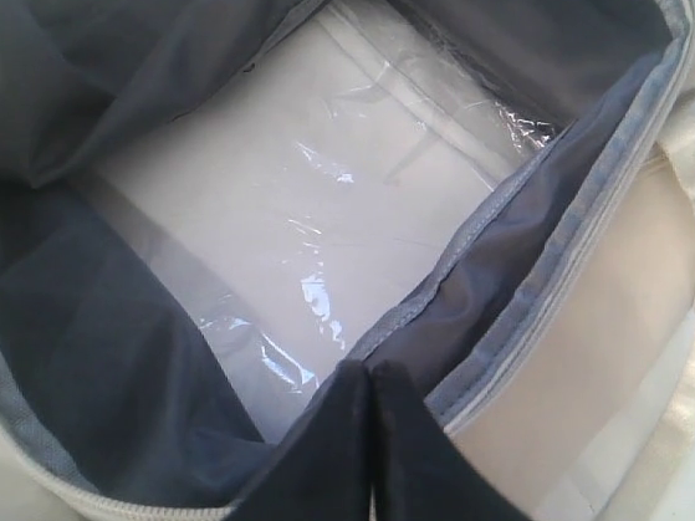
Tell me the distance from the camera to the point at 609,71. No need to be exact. 32 cm.
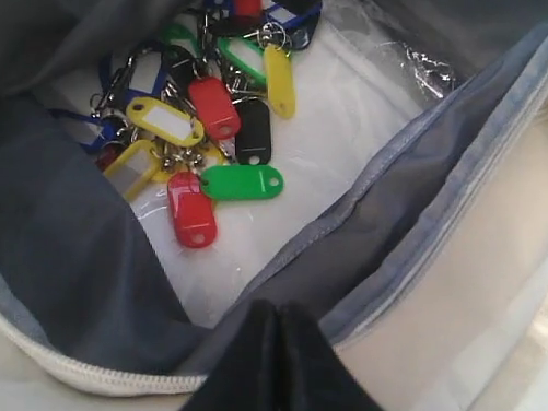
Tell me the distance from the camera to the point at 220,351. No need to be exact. 17 cm.
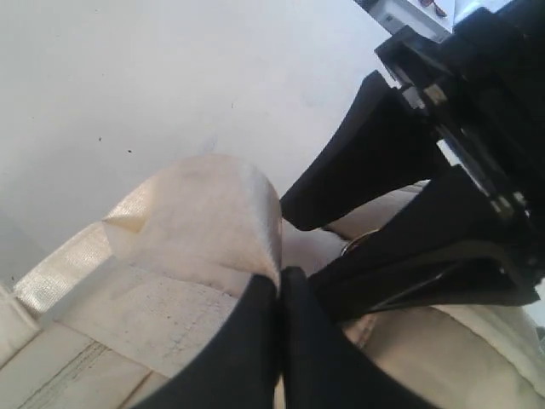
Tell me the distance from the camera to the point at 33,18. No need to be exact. 36 cm.
